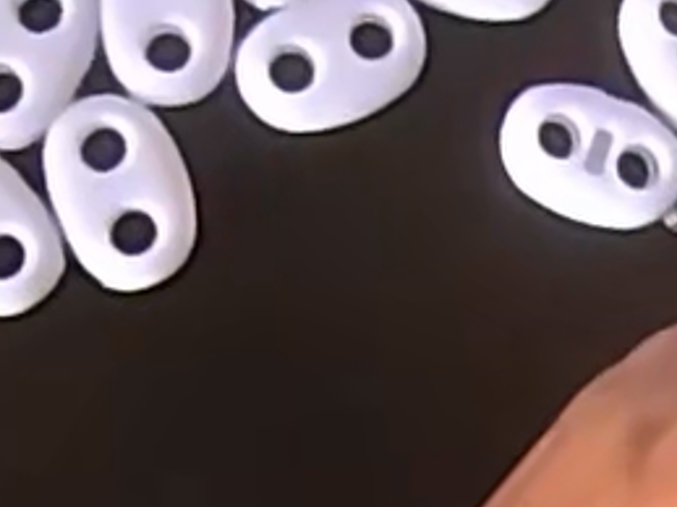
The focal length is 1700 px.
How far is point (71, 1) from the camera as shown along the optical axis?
0.661 feet

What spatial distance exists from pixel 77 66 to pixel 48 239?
21mm

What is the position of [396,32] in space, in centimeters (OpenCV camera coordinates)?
(0.7, -2.6, 20.5)

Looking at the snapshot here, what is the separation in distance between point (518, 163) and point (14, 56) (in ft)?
0.197

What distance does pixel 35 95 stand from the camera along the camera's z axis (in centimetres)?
20.0

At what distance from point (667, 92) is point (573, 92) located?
0.012m

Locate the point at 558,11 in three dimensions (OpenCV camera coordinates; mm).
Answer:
(27, -30, 210)

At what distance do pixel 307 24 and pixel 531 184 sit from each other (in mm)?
33

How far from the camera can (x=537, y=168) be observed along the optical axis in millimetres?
204

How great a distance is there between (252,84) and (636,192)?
48mm

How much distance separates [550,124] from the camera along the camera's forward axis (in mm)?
206

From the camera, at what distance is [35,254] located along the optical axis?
198 millimetres

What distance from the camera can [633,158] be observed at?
0.206m

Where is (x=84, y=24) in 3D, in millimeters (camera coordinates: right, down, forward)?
(-29, -27, 202)

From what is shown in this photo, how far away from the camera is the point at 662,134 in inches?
8.08

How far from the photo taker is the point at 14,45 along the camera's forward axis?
0.200 metres

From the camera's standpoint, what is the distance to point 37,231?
199 millimetres
